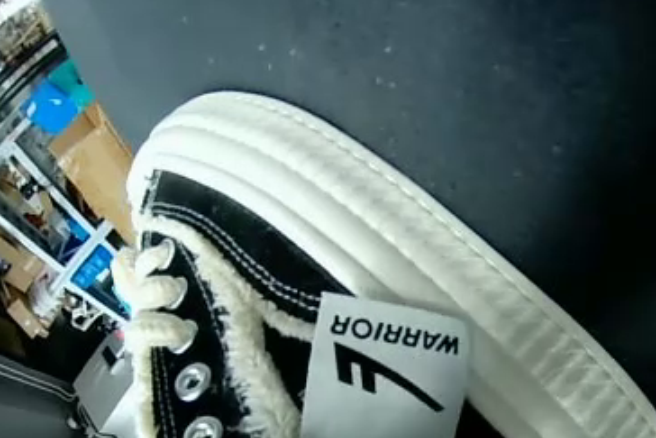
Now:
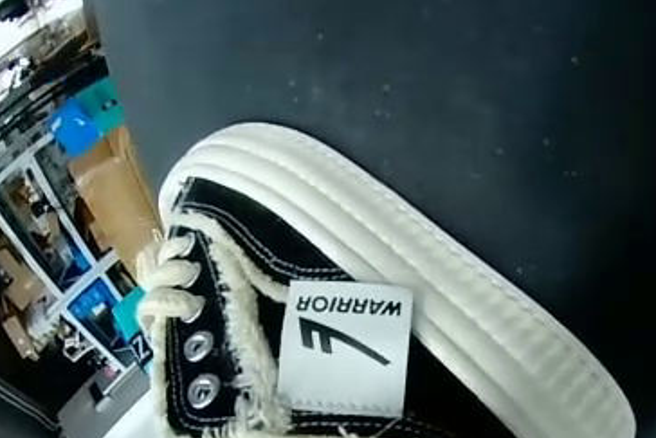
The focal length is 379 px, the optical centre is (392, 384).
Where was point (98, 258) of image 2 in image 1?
[95, 226]
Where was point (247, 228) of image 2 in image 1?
[233, 238]
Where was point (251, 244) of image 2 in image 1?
[241, 259]
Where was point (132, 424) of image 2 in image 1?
hidden
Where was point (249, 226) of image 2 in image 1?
[235, 235]
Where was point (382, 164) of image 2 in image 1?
[393, 143]
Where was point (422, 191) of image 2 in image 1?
[447, 179]
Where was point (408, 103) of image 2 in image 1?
[424, 69]
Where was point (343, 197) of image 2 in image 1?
[346, 190]
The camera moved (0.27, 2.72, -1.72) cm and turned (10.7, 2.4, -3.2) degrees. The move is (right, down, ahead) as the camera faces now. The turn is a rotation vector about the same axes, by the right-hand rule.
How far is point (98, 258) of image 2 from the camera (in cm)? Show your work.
In image 1: (95, 226)
Lens distortion: too large to triangulate
Depth ≈ 171.9 cm
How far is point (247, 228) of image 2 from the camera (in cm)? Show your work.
In image 1: (233, 238)
Lens distortion: too large to triangulate
Depth ≈ 11.6 cm
